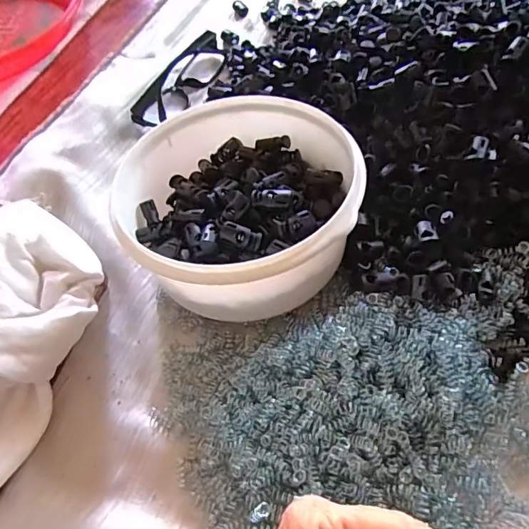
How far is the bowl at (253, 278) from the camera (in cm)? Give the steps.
Edge pixels: (109, 198), (363, 198)
True size ≈ 18.1 cm
Size in the image = 363 - 109 = 254 px
Focal length ≈ 480 px
Depth = focal length * true size / size in the image = 480 * 18.1 / 254 = 34.2 cm
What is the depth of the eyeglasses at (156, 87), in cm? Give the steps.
Edge pixels: (131, 120), (216, 35)
True size ≈ 11.7 cm
Size in the image = sqrt((216 - 131)^2 + (120 - 35)^2) = 120 px
Depth = focal length * true size / size in the image = 480 * 11.7 / 120 = 46.8 cm
